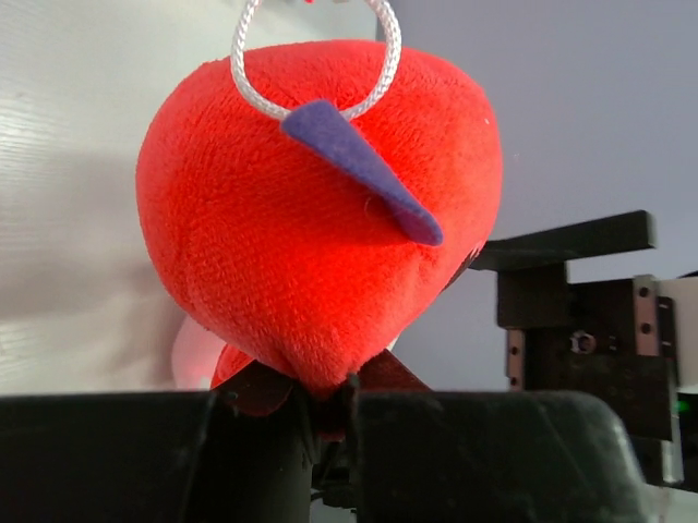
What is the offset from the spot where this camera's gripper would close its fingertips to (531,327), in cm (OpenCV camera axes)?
(12.1, 2.2, 12.2)

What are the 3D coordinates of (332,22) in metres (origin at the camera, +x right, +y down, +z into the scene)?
(-0.025, -0.314, 0.542)

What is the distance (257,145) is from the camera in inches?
3.45

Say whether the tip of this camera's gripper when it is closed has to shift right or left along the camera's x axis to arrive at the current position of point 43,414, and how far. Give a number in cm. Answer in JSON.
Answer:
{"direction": "left", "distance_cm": 1.9}

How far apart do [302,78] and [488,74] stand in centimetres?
67.3

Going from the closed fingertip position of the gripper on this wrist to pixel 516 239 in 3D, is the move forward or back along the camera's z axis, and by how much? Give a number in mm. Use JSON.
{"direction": "forward", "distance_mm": 95}

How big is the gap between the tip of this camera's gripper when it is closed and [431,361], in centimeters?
64.1

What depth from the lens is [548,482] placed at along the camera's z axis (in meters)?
0.030

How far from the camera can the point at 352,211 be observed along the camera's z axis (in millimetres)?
89

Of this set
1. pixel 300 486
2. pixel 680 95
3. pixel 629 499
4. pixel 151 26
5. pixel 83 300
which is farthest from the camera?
pixel 680 95

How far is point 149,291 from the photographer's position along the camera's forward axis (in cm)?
31.6

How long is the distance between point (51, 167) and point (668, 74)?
0.723 meters

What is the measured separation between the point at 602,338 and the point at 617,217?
0.229ft

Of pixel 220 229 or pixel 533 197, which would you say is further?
pixel 533 197

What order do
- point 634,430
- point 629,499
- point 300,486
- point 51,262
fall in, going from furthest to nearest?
point 51,262 → point 634,430 → point 300,486 → point 629,499

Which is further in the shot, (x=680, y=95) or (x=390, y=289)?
(x=680, y=95)

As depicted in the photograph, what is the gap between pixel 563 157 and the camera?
639 millimetres

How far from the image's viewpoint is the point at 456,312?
28.67 inches

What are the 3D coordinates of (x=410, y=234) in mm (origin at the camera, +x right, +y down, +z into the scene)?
(12, -7, 91)

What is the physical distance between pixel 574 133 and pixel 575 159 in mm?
39

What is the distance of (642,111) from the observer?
0.594m

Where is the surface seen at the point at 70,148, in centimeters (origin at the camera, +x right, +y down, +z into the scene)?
(-16.7, -7.1, 25.0)

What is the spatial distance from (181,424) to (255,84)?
0.252 feet

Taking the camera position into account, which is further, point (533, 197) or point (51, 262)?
point (533, 197)

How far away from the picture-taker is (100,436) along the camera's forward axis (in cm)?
3.2

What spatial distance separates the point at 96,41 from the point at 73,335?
18.2cm

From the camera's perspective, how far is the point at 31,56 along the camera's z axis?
22.7 centimetres
